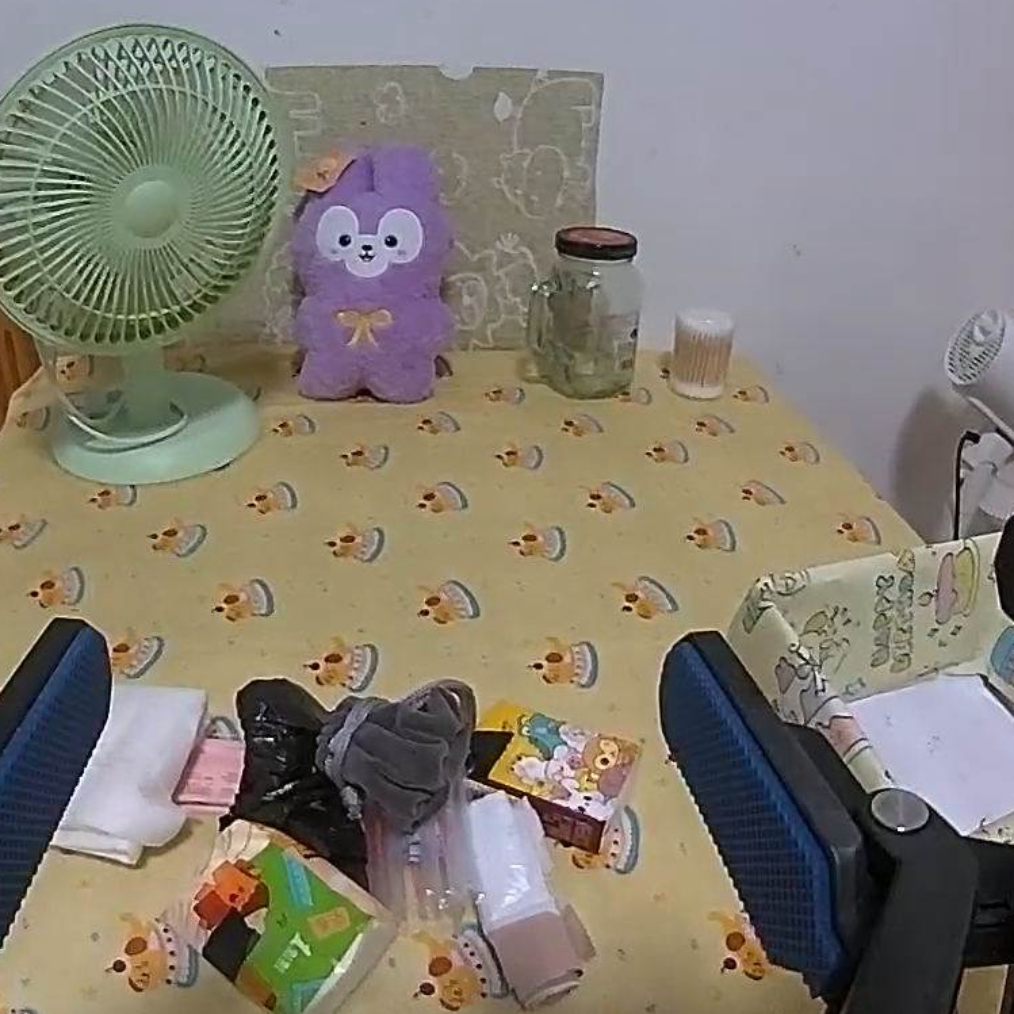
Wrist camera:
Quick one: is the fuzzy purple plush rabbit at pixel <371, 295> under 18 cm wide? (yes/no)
yes
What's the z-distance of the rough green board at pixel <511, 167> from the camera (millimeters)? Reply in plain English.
Seen from the camera, the rough green board at pixel <511, 167> lies at a depth of 750 mm.
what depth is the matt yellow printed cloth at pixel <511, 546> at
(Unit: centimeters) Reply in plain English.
From the lens, the matt yellow printed cloth at pixel <511, 546> is about 52.0 cm away.
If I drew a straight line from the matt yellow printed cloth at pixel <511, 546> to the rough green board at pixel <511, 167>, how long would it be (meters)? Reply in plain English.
The segment joining the matt yellow printed cloth at pixel <511, 546> and the rough green board at pixel <511, 167> has a length of 0.389 m.
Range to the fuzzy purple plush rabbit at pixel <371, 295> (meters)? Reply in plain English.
The depth of the fuzzy purple plush rabbit at pixel <371, 295> is 0.687 m.
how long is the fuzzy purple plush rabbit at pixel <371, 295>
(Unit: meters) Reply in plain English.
The estimate for the length of the fuzzy purple plush rabbit at pixel <371, 295> is 0.227 m.
